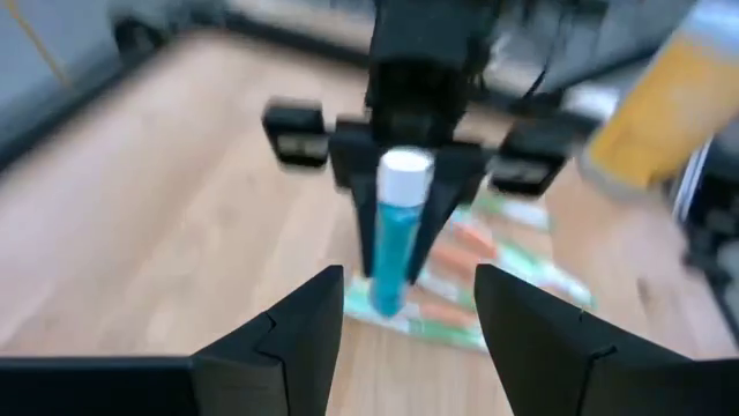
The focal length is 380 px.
**Would moving the gripper 10 cm in its pointing direction leave it still before the held tube at [396, 225]? Answer yes or no.**
no

